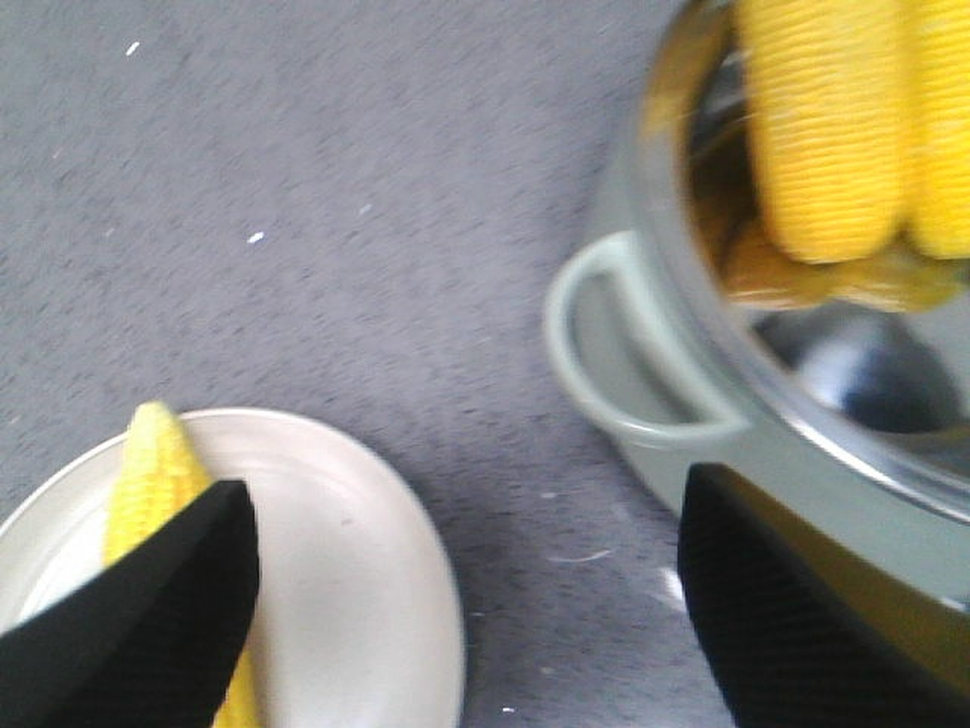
[request] Would pulling the corn cob to the left bring it closer to the centre of the photo?
[reply] Yes.
[request] In the camera image, which side of the corn cob, left or right, is the one nearer the gripper?
[reply] Left.
